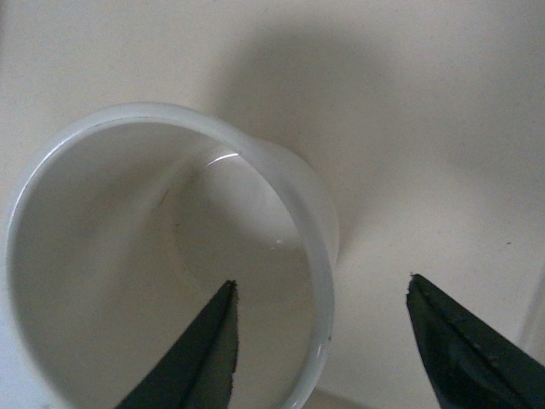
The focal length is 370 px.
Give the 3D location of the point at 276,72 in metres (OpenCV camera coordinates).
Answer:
(0.002, -0.060, 0.167)

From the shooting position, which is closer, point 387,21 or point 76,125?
point 76,125

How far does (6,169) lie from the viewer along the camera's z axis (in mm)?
208

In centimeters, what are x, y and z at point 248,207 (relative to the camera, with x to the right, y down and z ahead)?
(-1.1, 0.1, 17.0)

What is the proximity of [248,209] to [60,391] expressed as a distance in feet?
0.316

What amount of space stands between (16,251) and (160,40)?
12.3 cm

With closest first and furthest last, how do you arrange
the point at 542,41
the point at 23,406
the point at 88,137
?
the point at 88,137, the point at 542,41, the point at 23,406

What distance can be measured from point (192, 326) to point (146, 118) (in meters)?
0.049

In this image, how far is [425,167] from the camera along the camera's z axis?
0.154m

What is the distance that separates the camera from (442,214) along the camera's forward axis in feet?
0.508

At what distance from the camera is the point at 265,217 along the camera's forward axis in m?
0.168

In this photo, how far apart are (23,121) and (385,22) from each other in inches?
7.59

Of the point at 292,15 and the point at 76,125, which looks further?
the point at 292,15

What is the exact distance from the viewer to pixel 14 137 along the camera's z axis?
0.672 ft

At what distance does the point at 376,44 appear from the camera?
0.154 metres

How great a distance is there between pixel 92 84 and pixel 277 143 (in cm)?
10.4

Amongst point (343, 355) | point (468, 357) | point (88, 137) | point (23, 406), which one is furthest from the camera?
point (23, 406)

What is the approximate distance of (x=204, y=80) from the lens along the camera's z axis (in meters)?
0.175

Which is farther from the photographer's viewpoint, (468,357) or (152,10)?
(152,10)

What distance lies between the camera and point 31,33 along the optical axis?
19.7 centimetres

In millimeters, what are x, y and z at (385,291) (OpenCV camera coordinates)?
(50, 38, 163)

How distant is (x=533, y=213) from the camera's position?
0.148 meters

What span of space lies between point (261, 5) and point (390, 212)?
0.109m
